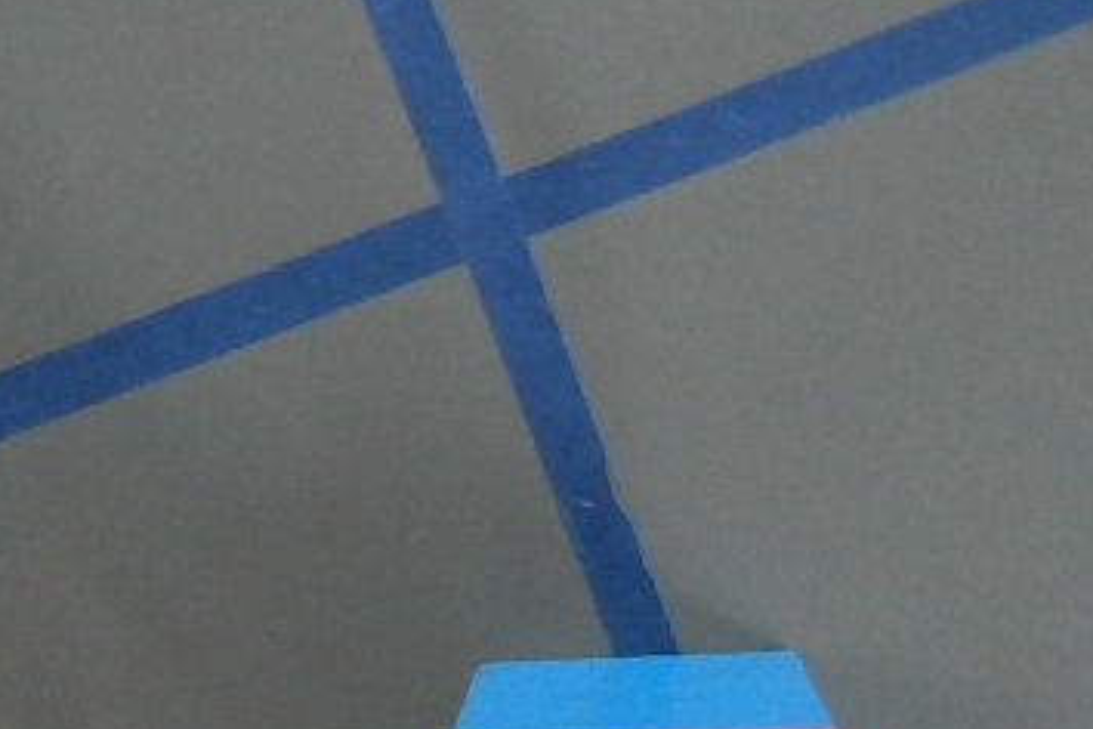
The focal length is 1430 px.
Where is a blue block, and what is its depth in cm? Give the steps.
Location: (637, 693)
Endpoints: (466, 703), (815, 690)
Size in pixels = √((815 − 466)² + (703 − 690)²) = 349 px
True size ≈ 4.8 cm
Depth = focal length × true size / size in pixels = 1430 × 4.8 / 349 = 19.7 cm
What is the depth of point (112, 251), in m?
0.222
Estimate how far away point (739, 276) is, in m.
0.220
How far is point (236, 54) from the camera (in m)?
0.220
